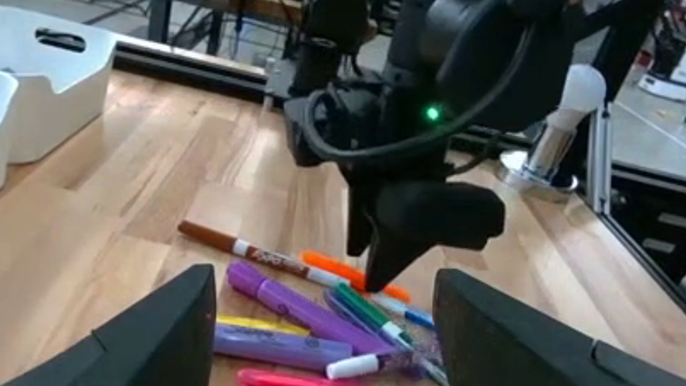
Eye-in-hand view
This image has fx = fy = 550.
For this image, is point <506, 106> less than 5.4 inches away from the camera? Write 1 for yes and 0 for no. 0
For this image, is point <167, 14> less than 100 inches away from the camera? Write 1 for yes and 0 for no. 1
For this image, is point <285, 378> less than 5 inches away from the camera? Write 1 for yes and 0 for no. 0
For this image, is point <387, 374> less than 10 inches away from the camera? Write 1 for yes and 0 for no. 0
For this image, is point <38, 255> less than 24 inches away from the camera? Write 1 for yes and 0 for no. 1
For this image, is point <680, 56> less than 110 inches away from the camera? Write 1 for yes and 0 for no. 0
